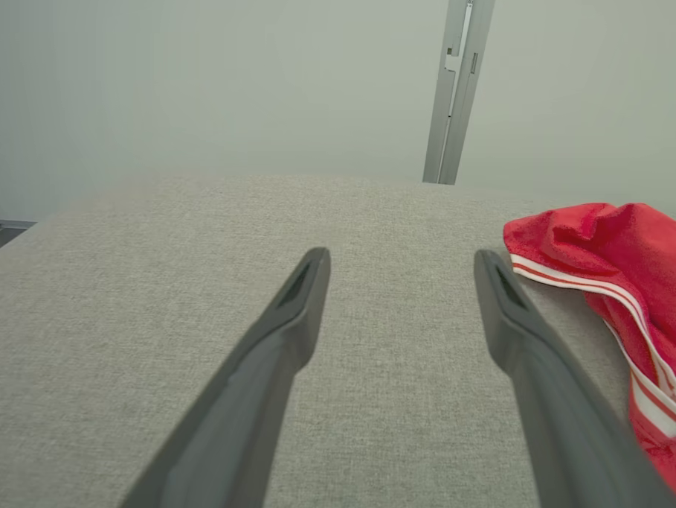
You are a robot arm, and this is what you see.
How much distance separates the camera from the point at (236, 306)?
26.4 cm.
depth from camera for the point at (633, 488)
4.7 cm.
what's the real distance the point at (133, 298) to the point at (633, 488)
29.1 cm.
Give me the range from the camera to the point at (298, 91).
69.4 cm.
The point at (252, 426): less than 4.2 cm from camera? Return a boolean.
False
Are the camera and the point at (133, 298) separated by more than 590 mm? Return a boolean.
False
